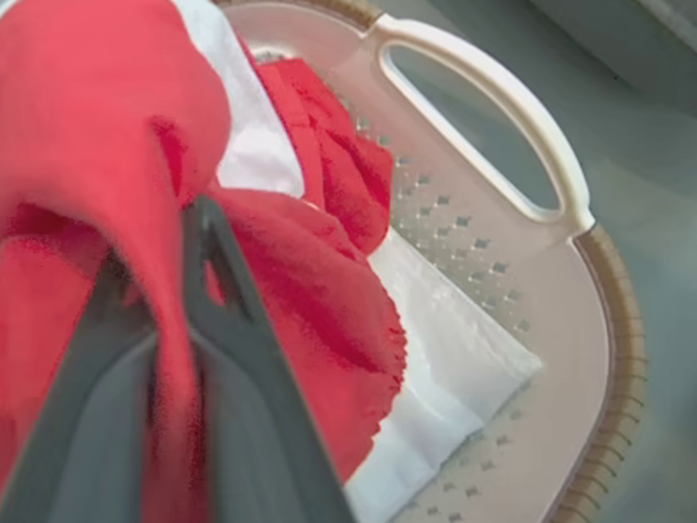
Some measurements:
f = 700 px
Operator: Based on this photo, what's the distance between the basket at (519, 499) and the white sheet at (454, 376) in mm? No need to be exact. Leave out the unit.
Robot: 64
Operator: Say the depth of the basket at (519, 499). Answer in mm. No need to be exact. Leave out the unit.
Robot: 296
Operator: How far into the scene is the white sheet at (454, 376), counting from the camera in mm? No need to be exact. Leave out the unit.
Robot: 345
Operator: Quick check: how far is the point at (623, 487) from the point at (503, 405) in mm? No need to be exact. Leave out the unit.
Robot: 172
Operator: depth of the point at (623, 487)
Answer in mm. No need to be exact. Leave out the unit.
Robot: 475
